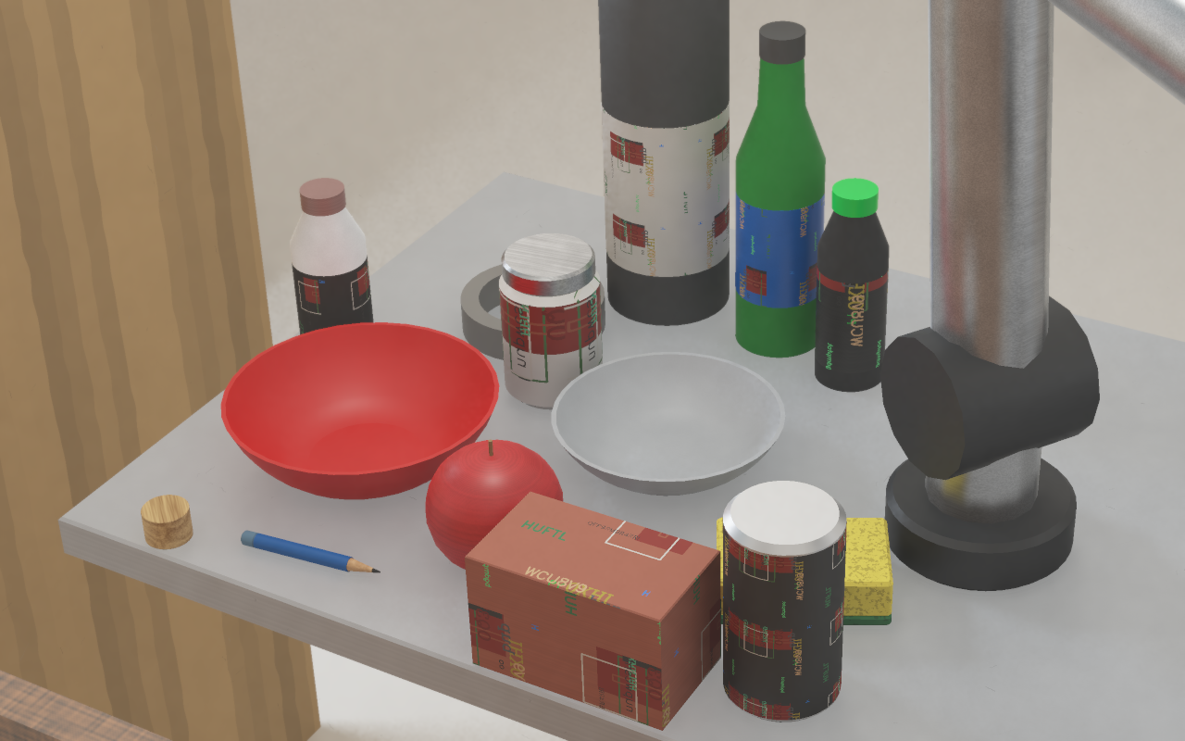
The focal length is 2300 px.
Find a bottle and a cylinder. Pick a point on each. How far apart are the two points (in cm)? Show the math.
Bottle: at (329, 260), depth ≈ 153.5 cm
Cylinder: at (167, 521), depth ≈ 140.8 cm
Gap in the image plane ≈ 18.6 cm
Depth gap = 153.5 - 140.8 = 12.7 cm
Total distance = √(gap in the image plane² + depth gap²) = √(18.6² + 12.7²) = 22.5 cm
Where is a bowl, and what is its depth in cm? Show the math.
Pixel: (360, 408)
Opposite edges: (224, 425), (497, 397)
Span in pixels = √((497 - 224)² + (425 - 397)²) = 274 px
Actual span ≈ 17.4 cm
Depth = focal length · actual span / span in pixels = 2300 · 17.4 / 274 = 146.1 cm
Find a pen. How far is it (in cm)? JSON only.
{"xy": [304, 552], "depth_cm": 139.9}
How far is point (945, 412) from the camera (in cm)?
130.4
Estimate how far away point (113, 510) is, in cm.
145.5
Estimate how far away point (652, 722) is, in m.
1.264
